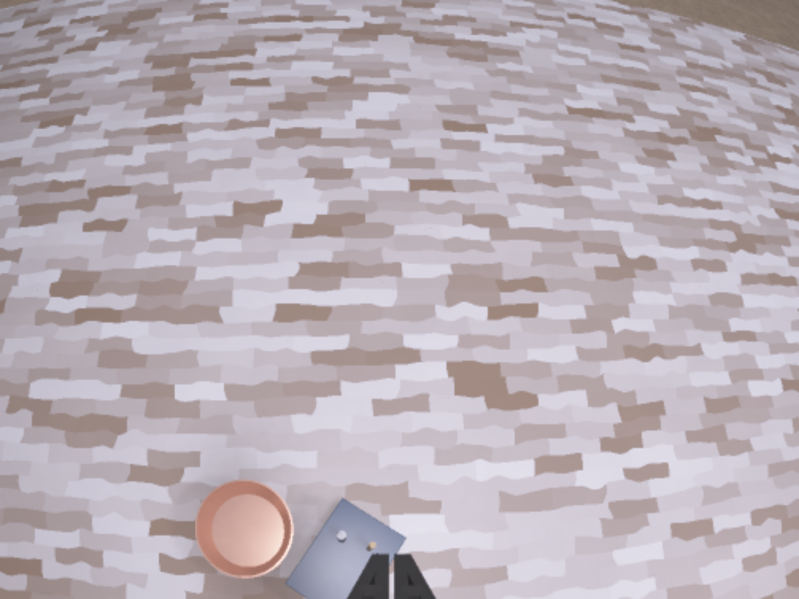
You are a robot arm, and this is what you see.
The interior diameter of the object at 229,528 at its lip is 0.071 m.
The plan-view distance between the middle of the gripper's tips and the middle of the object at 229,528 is 0.091 m.
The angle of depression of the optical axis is 62 deg.
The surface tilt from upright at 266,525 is 90 deg.
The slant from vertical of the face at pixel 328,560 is 90 deg.
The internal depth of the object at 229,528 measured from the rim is 0.019 m.
